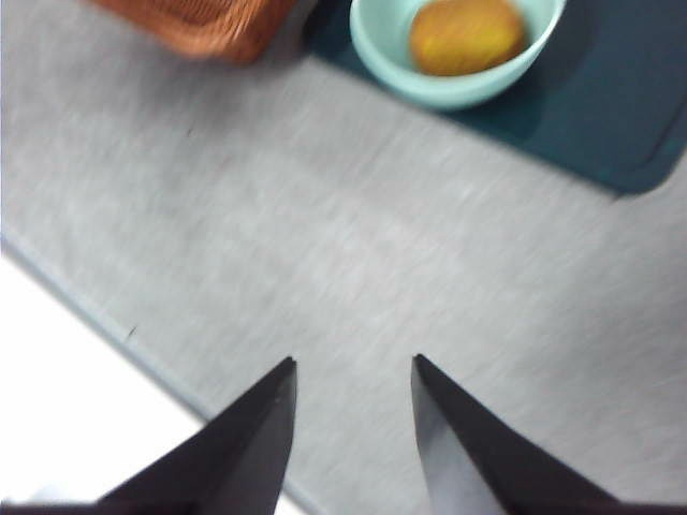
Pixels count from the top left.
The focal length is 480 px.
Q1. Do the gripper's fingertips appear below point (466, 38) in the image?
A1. yes

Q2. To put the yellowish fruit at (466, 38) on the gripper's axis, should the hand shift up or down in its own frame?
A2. up

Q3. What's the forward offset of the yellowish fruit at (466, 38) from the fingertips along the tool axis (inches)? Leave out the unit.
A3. 8.1

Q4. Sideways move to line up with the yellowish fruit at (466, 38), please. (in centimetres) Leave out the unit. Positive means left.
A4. -6.6

